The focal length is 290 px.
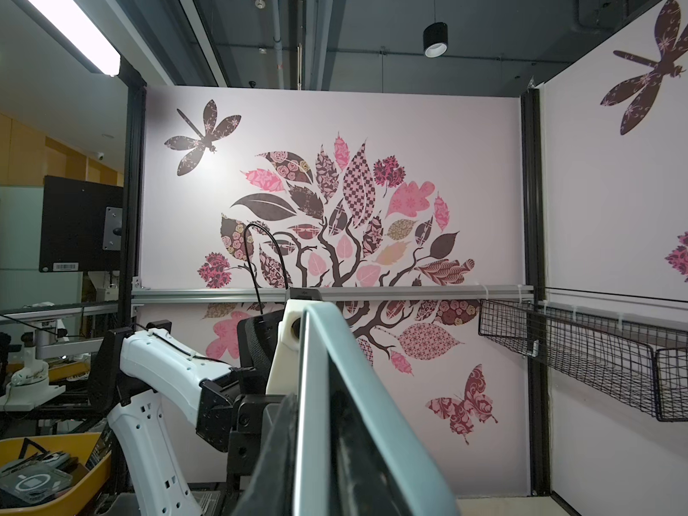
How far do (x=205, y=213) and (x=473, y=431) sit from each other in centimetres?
86.5

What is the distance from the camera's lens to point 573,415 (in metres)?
0.75

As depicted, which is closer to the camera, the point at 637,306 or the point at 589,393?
the point at 637,306

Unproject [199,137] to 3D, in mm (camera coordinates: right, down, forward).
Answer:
(-373, -291, 697)

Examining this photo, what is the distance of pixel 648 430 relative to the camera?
0.61 m

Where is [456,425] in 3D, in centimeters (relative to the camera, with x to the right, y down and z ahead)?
(28.3, 40.0, 79.7)

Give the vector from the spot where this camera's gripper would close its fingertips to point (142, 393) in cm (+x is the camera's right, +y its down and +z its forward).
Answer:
(-29.3, 14.5, 31.7)

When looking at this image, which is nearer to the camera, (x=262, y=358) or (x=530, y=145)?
(x=262, y=358)

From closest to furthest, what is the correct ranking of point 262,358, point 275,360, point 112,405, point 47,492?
point 275,360
point 262,358
point 112,405
point 47,492

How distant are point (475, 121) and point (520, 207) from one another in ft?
0.82

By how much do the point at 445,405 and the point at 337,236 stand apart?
0.49 metres

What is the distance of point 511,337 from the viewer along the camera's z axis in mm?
784

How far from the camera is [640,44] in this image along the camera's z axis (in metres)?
0.59

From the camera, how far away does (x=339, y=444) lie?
0.07 meters

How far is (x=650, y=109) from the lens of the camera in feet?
1.89

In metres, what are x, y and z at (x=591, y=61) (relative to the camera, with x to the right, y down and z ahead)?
(0.537, -0.404, 0.676)

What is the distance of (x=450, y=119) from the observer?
805 mm

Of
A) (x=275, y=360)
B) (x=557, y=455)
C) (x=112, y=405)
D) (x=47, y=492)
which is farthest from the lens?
(x=557, y=455)

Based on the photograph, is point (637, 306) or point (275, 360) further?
point (637, 306)

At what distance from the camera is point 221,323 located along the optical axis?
70.2 centimetres

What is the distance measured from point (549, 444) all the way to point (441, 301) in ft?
1.37

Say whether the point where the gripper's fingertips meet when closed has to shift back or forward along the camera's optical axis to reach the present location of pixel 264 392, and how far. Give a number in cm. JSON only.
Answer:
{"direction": "forward", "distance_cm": 20.1}

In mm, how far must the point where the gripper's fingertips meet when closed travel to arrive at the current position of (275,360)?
140

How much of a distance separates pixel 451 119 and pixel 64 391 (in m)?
1.58

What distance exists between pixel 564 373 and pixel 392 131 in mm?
684

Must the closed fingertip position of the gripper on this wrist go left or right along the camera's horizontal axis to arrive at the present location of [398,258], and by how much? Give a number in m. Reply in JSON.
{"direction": "right", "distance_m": 0.150}

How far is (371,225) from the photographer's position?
2.518ft
